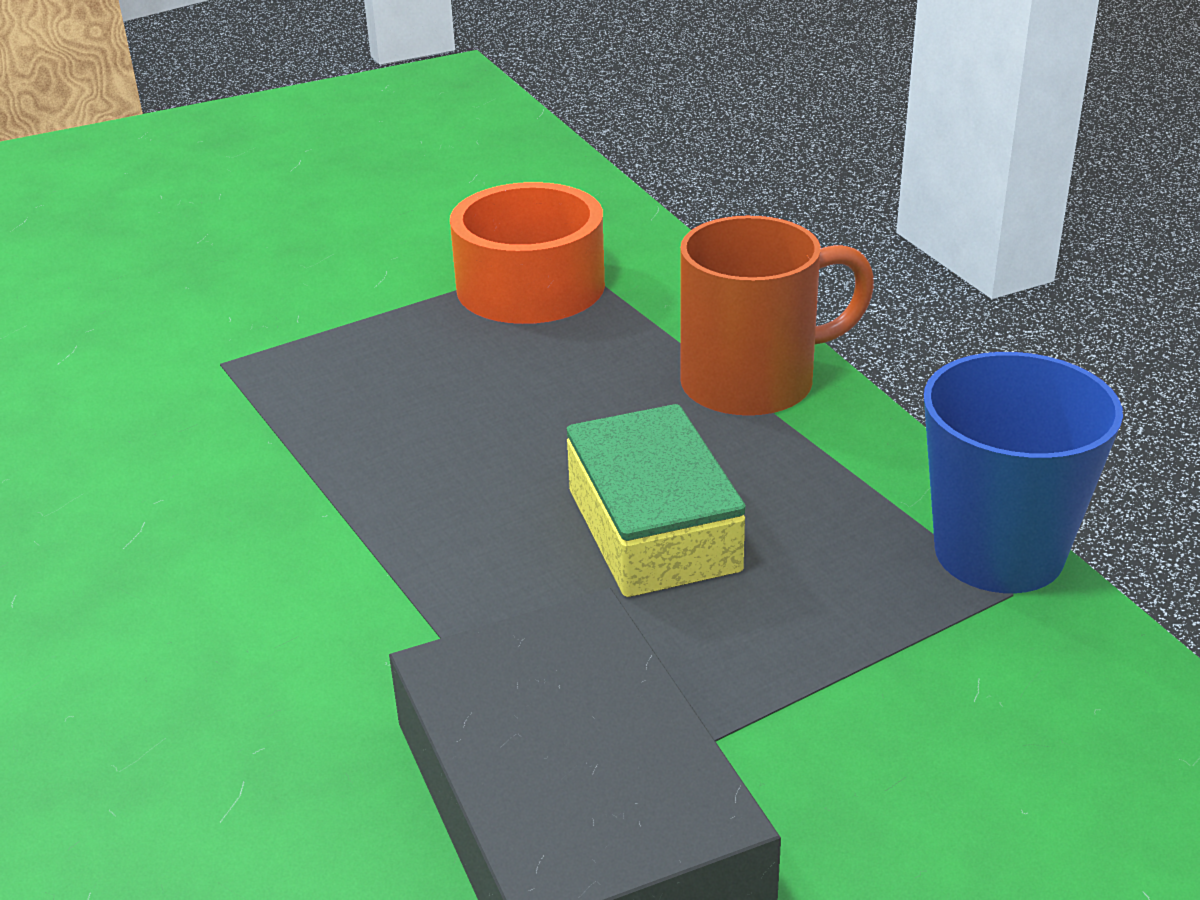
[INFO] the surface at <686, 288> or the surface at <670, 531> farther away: The surface at <686, 288>.
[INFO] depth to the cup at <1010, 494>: 65.0 cm.
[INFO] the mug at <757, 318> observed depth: 78.2 cm.
